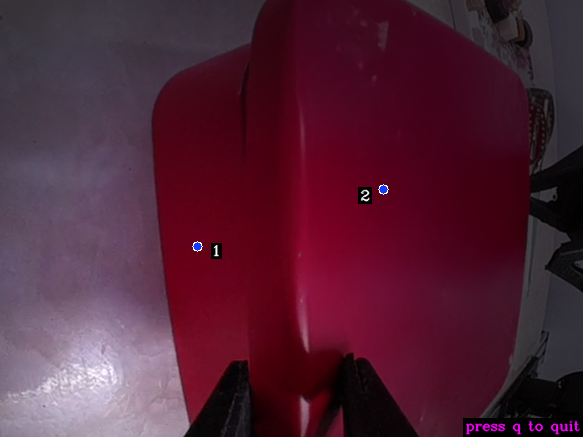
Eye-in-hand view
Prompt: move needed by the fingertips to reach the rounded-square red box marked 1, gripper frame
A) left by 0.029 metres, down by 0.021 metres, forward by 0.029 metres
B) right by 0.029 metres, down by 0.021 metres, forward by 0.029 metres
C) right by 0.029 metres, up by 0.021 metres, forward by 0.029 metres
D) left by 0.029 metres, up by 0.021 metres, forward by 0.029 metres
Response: D

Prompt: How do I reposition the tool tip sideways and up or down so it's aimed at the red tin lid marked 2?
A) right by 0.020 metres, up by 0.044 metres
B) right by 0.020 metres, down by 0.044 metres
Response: A

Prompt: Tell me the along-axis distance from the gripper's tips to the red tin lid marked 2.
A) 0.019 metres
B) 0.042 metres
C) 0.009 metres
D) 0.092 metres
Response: A

